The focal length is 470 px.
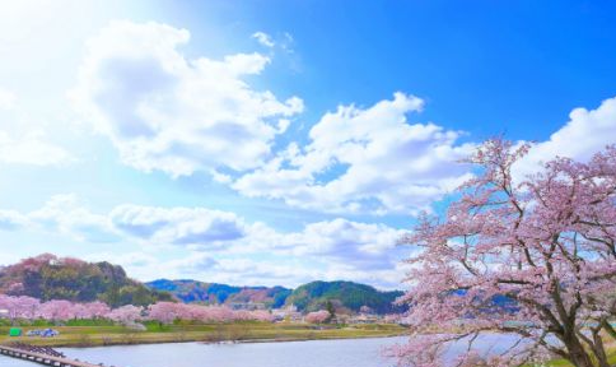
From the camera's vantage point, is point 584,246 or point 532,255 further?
point 584,246

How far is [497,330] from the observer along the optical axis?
1458 centimetres

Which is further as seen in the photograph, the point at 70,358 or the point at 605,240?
the point at 70,358

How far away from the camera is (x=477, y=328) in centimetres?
1459

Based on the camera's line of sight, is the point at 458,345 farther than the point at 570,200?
Yes

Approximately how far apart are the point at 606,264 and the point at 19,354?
3038 inches

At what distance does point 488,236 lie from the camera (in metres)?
15.5

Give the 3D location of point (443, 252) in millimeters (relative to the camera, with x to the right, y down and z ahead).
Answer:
(4327, 2227, 15572)

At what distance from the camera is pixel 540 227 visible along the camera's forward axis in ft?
49.2

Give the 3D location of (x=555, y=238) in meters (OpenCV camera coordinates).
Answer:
(7.51, 1.68, 14.99)

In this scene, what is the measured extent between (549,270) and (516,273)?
0.90 meters

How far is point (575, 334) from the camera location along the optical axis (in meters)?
15.6

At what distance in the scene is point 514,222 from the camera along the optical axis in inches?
605

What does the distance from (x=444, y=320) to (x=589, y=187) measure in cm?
605

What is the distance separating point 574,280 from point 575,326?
2490 mm

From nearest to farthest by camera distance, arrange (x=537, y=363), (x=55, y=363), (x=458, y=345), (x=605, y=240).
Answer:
1. (x=537, y=363)
2. (x=605, y=240)
3. (x=55, y=363)
4. (x=458, y=345)

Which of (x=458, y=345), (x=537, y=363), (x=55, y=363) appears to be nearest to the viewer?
(x=537, y=363)

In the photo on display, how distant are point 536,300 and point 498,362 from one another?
2387 mm

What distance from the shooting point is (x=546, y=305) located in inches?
636

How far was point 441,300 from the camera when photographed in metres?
15.8

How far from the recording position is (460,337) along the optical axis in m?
14.1

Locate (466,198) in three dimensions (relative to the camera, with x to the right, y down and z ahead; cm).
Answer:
(525, 48, 1618)

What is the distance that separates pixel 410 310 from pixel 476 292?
8.73ft
